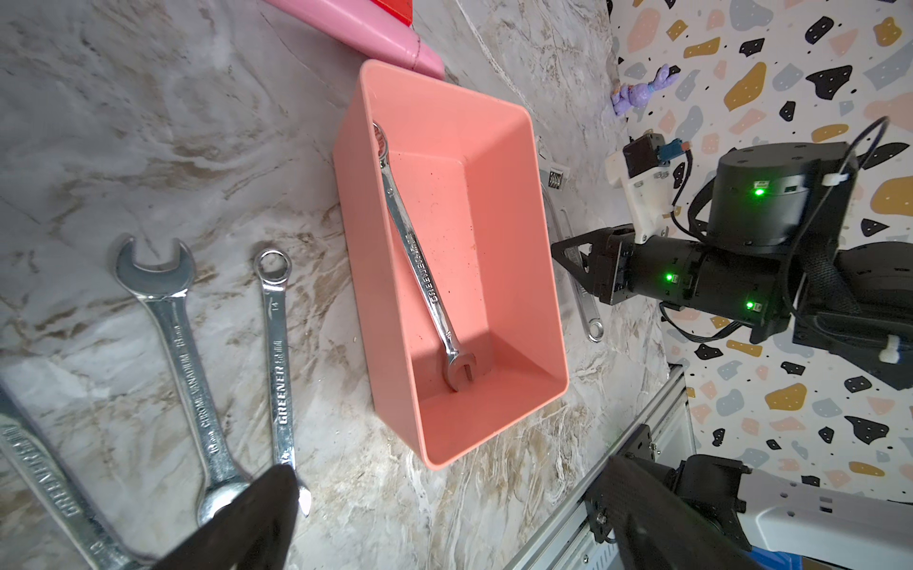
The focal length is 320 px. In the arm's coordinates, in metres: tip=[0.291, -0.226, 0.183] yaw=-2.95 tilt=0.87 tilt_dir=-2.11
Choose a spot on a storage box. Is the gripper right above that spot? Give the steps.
Storage box: at (464, 167)
Where the gripper would land: (302, 400)
Error right in the picture ~ 0.137 m
Error up in the picture ~ 0.202 m
Picture right, in the arm's axes = (cos(yaw), sin(yaw)) = (cos(-2.95), sin(-2.95)) = (-0.982, -0.190)
Picture up, in the arm's axes = (-sin(yaw), cos(yaw)) = (0.190, -0.982)
Move = error right * picture right + error up * picture up = 0.137 * (-0.982, -0.190) + 0.202 * (0.190, -0.982) = (-0.096, -0.224) m
Target = tip + move = (0.291, -0.226) + (-0.096, -0.224) = (0.195, -0.450) m
Length of the move = sqrt((-0.096)**2 + (-0.224)**2) = 0.244 m
Lined up (within 0.02 m)? 0.244 >= 0.02, so no
